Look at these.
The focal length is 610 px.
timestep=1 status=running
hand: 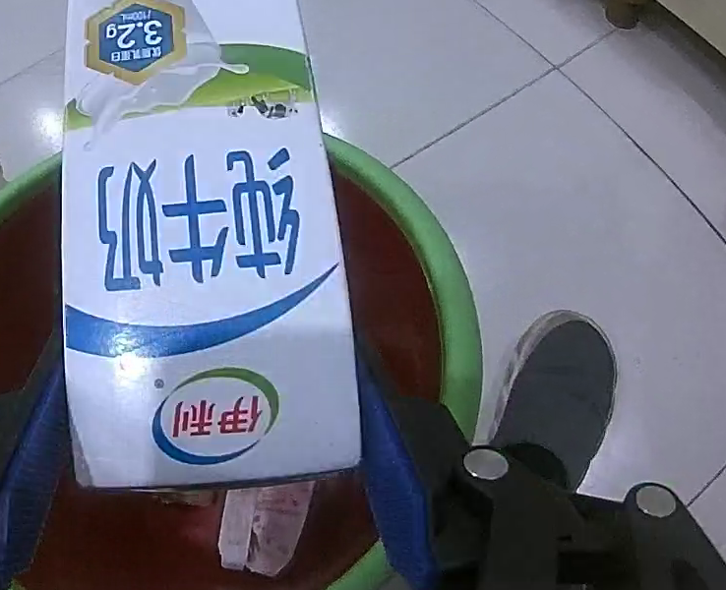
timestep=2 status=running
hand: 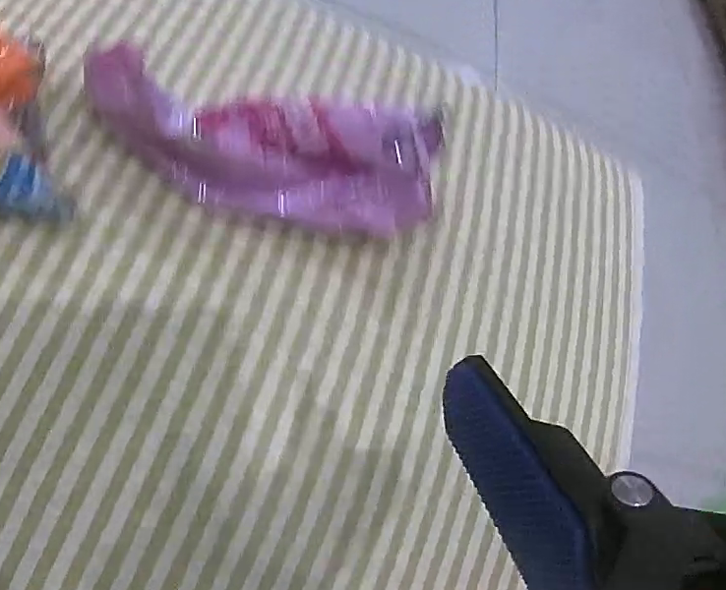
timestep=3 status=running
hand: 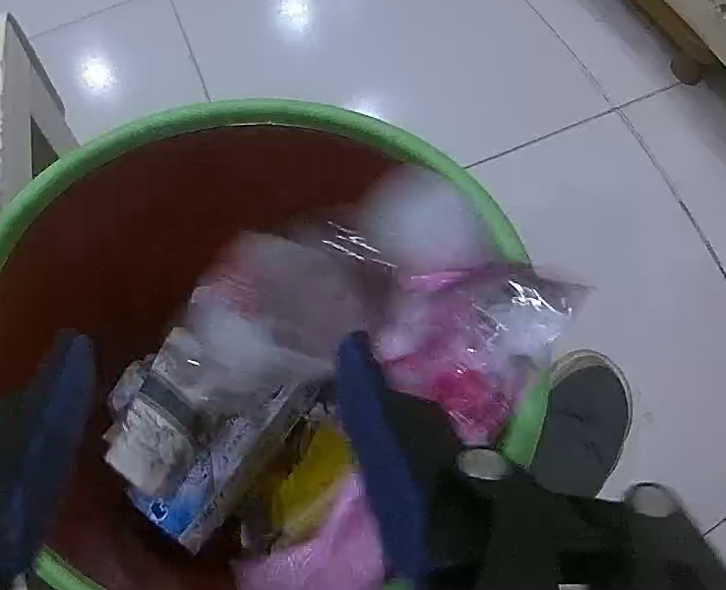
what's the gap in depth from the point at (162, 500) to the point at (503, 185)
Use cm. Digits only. 52.1
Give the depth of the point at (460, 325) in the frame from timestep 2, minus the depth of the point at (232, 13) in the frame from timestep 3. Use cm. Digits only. -70.0
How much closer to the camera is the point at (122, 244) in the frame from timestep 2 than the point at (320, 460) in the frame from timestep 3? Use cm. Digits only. 10.7
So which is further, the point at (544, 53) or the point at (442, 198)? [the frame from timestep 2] point at (544, 53)
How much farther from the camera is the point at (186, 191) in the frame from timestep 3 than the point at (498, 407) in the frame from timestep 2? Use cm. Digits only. 20.1
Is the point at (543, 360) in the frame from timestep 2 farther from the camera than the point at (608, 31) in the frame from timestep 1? no
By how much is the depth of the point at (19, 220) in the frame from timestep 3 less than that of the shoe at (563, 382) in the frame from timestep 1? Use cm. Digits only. 38.3
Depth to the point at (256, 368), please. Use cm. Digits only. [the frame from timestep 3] 26.7
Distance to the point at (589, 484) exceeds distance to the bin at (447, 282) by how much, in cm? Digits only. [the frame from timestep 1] 41.7
